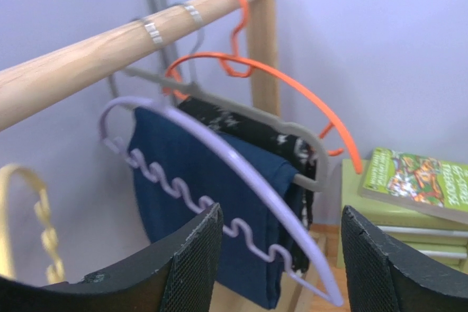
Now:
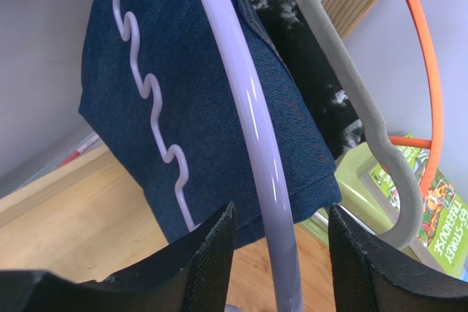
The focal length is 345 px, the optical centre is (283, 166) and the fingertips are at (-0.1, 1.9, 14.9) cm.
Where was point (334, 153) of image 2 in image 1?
[298, 168]
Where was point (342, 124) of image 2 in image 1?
[291, 148]
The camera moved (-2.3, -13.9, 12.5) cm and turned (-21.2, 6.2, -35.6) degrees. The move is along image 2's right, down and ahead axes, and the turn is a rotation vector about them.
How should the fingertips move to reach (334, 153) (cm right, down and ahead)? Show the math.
In image 1: (298, 168)
Lens distortion: small
Without the rotation = (298, 168) rotated by (21.2, -6.2, 35.6) degrees = (299, 40)
Parallax in y = 40 - 153 = -113 px
Pixels from centre = 40 - 166 = -126 px
Depth = (focal length * move down - pixels from centre * move ahead) / parallax = (345 * (-13.9) - (-126) * 12.5) / (-113) = (-4795.5 - (-1575)) / (-113) = -3220.5 / (-113) = 28.5 cm
Right of the camera = (x - centre x) * depth / focal length = (334 - 283) * 28.5 / 345 = 4.2 cm
Down from the camera = (y - centre y) * depth / focal length = (153 - 166) * 28.5 / 345 = -1.1 cm
Offset = (right, down, depth) - fingertips = (4.2, -1.1, 28.5) - (-0.1, 1.9, 14.9) = (4.3, -3.0, 13.6) cm
Would the fingertips close on that exact spot? no
